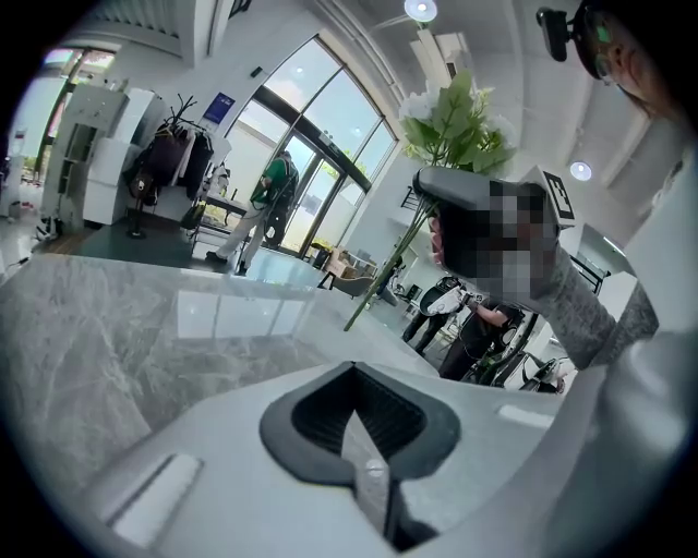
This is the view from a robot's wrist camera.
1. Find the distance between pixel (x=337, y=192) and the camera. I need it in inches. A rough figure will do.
144
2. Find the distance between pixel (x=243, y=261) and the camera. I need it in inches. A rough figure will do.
76
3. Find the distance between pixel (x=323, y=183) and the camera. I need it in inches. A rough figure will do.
132
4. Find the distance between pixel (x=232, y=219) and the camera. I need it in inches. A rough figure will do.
89
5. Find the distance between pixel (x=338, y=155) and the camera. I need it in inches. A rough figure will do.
122
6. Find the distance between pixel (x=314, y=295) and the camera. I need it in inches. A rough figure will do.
26
